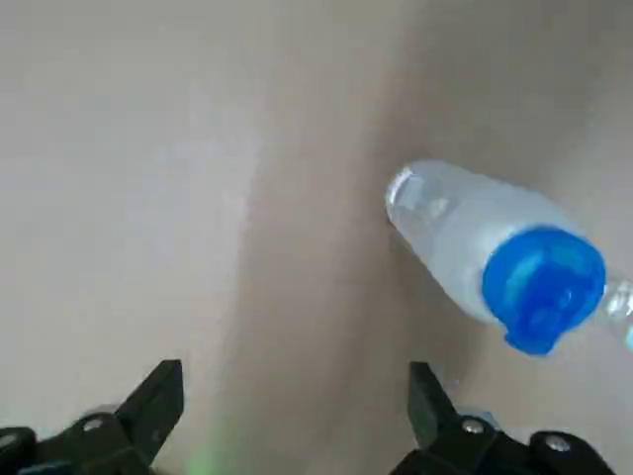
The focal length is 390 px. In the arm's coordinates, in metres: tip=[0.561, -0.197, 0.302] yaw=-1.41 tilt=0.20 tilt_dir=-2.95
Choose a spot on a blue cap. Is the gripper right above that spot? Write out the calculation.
Blue cap: pixel (544, 276)
Going straight down, the gripper lands at: (313, 201)
Offset right in the image: about 0.123 m
Offset up in the image: about 0.019 m, ignoring height (the point only appears below the landing spot because of the viewpoint)
Image right, in the arm's axes = (cos(yaw), sin(yaw)) = (cos(-1.41), sin(-1.41)) = (0.160, -0.987)
Image up, in the arm's axes = (-sin(yaw), cos(yaw)) = (0.987, 0.160)
Move = offset right * image right + offset up * image up = 0.123 * (0.160, -0.987) + 0.019 * (0.987, 0.160) = (0.038, -0.118) m
Target = tip + move = (0.561, -0.197) + (0.038, -0.118) = (0.599, -0.315) m
Distance to move = sqrt(0.038^2 + (-0.118)^2) = 0.124 m
Lined up (within 0.02 m)? 0.124 >= 0.02, so no
